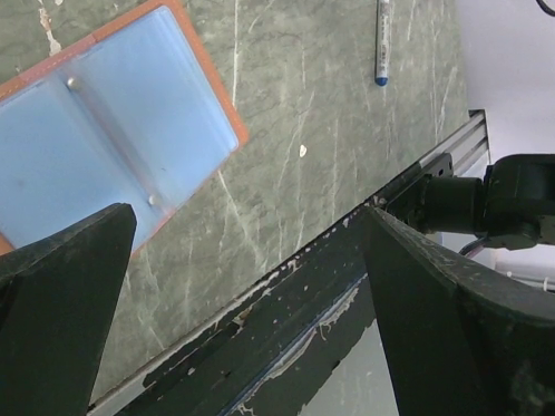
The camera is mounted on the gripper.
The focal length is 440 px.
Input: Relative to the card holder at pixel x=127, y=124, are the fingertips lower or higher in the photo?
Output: lower
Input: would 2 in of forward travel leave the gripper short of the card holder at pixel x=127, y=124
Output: yes
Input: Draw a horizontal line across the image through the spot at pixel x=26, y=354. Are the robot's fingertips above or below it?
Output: above
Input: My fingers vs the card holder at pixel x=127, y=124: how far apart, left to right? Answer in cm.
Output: 7.2 to the left
